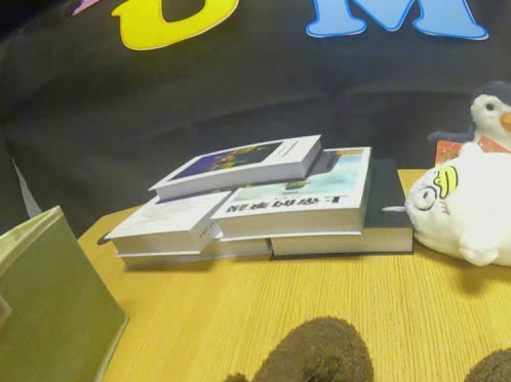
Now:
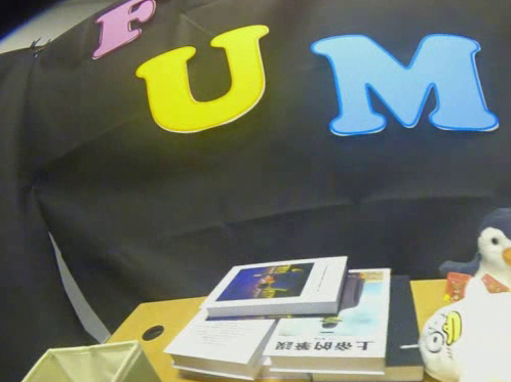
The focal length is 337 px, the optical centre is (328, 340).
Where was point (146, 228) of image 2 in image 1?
[109, 141]
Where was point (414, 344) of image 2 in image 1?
[399, 207]
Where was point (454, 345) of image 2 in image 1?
[449, 198]
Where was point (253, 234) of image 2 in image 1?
[221, 133]
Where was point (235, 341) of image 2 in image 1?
[183, 213]
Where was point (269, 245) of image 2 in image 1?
[238, 142]
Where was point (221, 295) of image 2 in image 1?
[175, 176]
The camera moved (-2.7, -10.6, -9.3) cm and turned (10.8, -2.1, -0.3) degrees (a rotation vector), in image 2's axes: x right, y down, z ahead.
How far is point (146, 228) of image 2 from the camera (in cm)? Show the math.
Match in image 1: (109, 141)
Lens distortion: too large to triangulate
Estimated depth ~ 73.3 cm
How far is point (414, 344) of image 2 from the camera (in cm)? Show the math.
Match in image 1: (399, 207)
Lens distortion: too large to triangulate
Estimated depth ~ 46.0 cm
